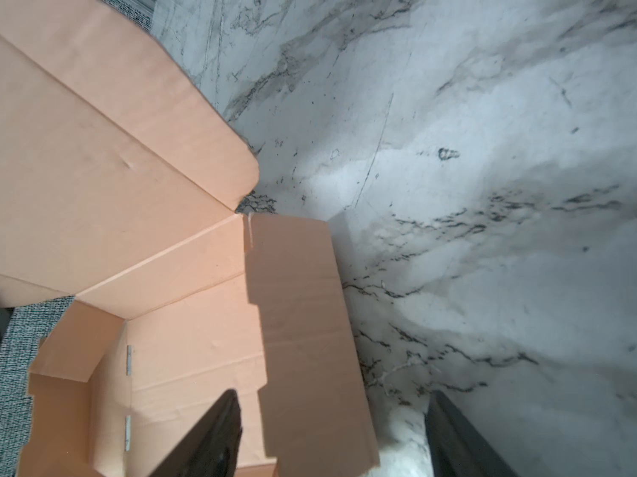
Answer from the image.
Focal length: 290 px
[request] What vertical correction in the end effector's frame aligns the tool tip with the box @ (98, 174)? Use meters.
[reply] up by 0.063m
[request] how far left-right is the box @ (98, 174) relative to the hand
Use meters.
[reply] left by 0.088m
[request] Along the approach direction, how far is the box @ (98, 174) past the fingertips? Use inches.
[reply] 1.6in
